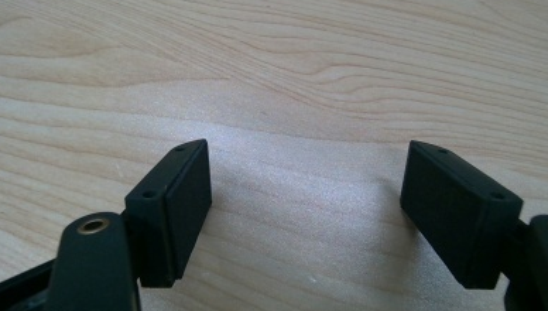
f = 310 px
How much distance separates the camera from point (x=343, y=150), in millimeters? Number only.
117

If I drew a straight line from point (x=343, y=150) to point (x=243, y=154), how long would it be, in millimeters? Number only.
38

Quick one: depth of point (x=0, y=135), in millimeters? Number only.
121

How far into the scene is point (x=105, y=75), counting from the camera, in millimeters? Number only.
133

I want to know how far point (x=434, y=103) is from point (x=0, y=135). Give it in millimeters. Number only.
173

